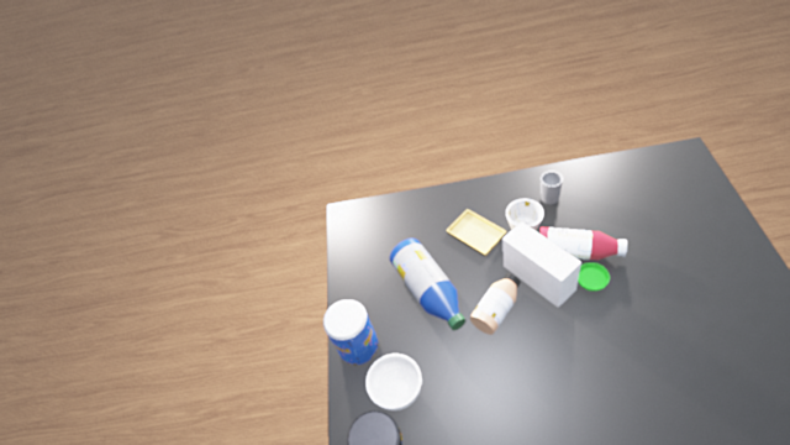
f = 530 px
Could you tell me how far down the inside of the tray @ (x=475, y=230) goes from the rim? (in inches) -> 0.3
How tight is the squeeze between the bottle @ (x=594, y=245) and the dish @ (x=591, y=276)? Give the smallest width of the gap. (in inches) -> 0.3
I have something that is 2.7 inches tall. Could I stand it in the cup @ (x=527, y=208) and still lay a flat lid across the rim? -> No.
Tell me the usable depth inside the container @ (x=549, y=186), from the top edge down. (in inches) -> 2.1
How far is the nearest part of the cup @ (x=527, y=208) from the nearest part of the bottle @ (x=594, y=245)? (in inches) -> 0.3
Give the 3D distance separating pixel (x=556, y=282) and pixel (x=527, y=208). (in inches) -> 8.2
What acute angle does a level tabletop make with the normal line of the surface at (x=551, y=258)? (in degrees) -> 90
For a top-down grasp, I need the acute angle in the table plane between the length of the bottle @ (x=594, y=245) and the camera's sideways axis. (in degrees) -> 13
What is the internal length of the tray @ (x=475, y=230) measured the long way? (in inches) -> 3.7
